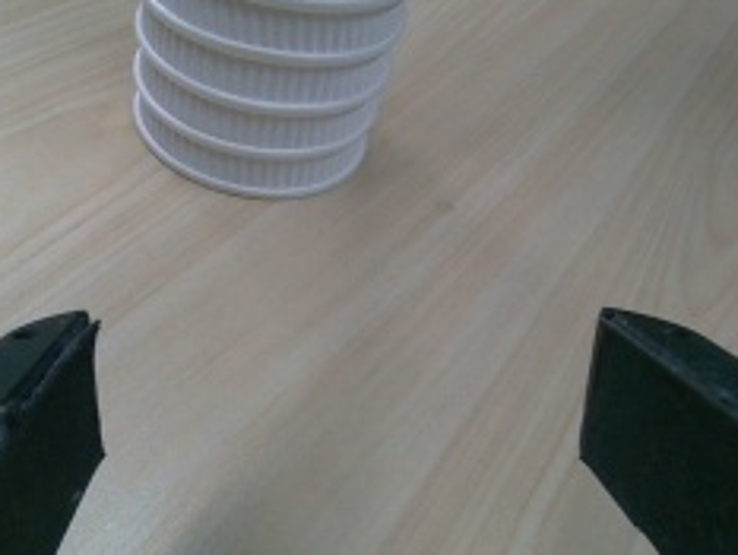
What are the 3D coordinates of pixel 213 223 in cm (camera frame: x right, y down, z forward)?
(-4.6, -1.6, 19.9)

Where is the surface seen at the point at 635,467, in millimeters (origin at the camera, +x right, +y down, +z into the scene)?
(34, 25, 93)

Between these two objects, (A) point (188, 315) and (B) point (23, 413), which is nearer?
(B) point (23, 413)

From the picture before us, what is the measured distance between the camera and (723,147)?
1.016 ft

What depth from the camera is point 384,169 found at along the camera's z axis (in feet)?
0.780

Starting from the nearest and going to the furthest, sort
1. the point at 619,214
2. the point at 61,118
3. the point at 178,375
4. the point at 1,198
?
1. the point at 178,375
2. the point at 1,198
3. the point at 61,118
4. the point at 619,214

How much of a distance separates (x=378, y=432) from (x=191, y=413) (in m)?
0.045

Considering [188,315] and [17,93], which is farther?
[17,93]

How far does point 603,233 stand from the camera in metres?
0.246

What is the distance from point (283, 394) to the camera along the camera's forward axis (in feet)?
0.544

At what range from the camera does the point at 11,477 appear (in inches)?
2.61

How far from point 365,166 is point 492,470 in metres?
0.112

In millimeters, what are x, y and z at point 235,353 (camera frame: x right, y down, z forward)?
(-34, 19, 170)

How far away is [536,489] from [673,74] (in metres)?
0.250

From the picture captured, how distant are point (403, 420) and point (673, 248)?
13.1 cm

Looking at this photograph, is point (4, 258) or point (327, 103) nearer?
point (4, 258)

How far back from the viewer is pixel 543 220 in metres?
0.241

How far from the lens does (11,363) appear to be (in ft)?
0.250

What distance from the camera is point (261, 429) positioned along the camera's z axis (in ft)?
0.516

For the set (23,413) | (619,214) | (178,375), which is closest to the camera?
(23,413)

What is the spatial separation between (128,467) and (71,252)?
66 mm

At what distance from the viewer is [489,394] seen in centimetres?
18.4

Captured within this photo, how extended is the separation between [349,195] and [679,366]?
0.487 ft
